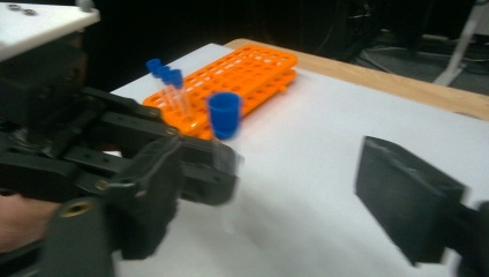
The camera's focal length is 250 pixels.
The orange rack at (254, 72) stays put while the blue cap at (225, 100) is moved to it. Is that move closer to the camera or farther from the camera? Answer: Farther.
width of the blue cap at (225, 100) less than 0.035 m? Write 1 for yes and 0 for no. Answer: 1
